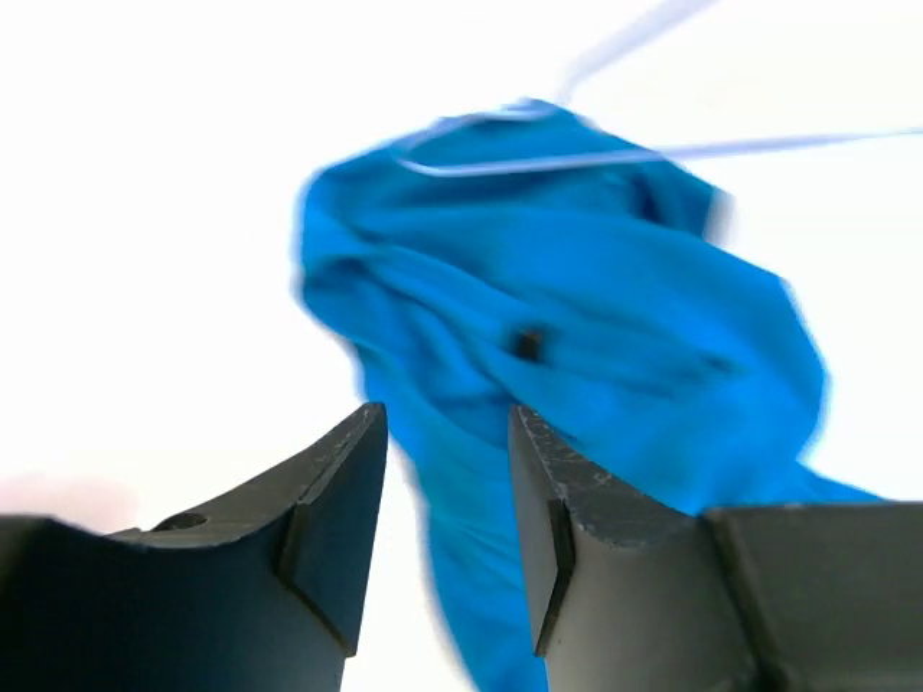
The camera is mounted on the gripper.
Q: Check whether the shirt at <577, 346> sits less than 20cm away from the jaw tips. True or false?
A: true
